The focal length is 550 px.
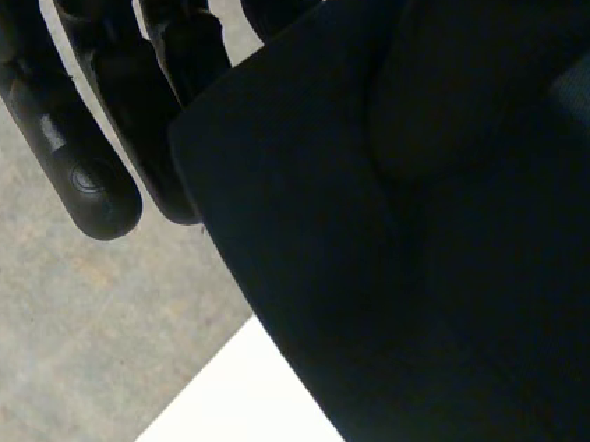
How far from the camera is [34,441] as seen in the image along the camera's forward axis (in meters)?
0.530

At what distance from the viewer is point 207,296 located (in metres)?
0.554

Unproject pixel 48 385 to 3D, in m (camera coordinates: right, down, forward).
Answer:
(-0.247, 0.165, 0.525)

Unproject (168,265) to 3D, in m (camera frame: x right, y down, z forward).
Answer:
(-0.127, 0.045, 0.539)

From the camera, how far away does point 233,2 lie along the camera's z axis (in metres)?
0.517

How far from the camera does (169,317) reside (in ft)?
1.795

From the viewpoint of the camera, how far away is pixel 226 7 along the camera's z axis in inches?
20.33

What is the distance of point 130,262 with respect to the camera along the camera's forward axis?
1.733 ft

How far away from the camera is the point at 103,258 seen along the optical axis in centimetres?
52.1

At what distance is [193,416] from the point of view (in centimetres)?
50.1

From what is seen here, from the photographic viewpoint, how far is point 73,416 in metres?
0.536
